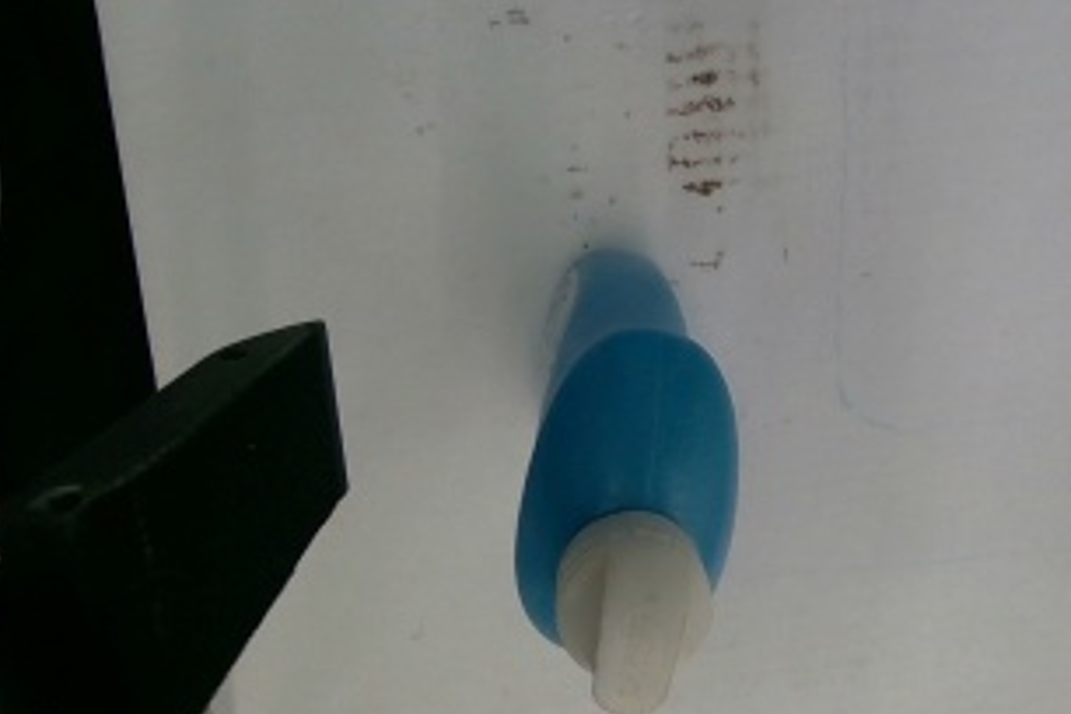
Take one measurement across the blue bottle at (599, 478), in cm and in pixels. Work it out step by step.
Physical span: about 4.9 cm
Edge pixels: (528, 466), (731, 502)
Span in the image = sqrt((731 - 528)^2 + (502 - 466)^2) = 206 px
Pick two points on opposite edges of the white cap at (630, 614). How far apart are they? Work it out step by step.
Physical span: about 3.2 cm
Edge pixels: (558, 614), (712, 614)
Span in the image = 712 - 558 = 154 px
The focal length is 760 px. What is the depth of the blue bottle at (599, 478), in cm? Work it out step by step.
Depth = focal length * physical span / span in the image = 760 * 4.9 / 206 = 18.1 cm
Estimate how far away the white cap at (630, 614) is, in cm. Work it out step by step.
Depth = focal length * physical span / span in the image = 760 * 3.2 / 154 = 15.8 cm
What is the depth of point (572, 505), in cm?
16.8
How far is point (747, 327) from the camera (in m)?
0.34
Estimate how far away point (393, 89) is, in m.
0.31
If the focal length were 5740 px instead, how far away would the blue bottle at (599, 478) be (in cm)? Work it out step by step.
Depth = focal length * physical span / span in the image = 5740 * 4.9 / 206 = 136.5 cm
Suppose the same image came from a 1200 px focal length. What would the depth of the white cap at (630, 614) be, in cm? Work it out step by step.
Depth = focal length * physical span / span in the image = 1200 * 3.2 / 154 = 24.9 cm
